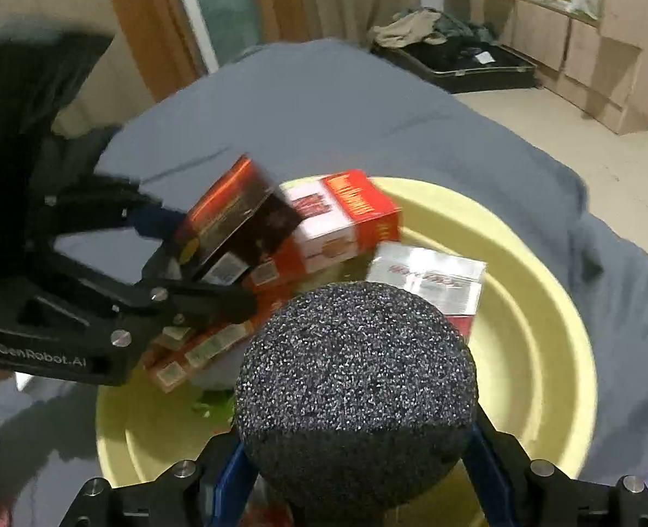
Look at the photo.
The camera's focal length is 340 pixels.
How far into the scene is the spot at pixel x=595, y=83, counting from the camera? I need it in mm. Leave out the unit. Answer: 939
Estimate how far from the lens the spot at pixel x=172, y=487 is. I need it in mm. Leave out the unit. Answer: 66
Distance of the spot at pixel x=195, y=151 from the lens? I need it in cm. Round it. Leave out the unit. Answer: 38
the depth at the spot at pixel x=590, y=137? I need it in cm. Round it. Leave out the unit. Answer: 98
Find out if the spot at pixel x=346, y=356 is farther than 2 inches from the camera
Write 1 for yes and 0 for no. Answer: 1
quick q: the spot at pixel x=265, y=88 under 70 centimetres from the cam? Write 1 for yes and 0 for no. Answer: 1
